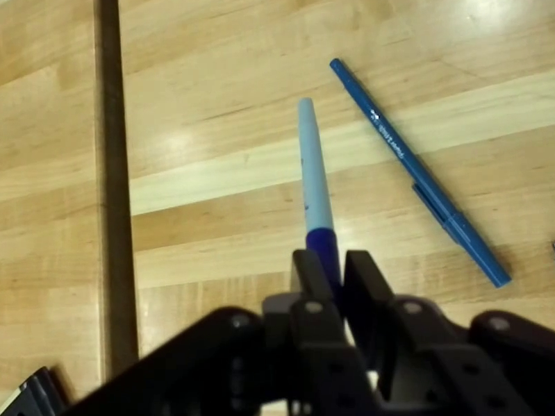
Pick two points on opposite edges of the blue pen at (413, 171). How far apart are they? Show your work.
Real size ≈ 15.1 cm
Edges: (330, 65), (503, 285)
Apparent size = √((503 - 330)² + (285 - 65)²) = 280 px
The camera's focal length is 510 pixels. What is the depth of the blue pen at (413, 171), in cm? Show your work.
Distance = focal length · real size / apparent size = 510 · 15.1 / 280 = 27.5 cm
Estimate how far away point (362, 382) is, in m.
0.092
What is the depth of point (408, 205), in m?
0.271
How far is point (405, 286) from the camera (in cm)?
26.9
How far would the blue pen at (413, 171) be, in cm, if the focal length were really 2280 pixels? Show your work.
Distance = focal length · real size / apparent size = 2280 · 15.1 / 280 = 123.0 cm
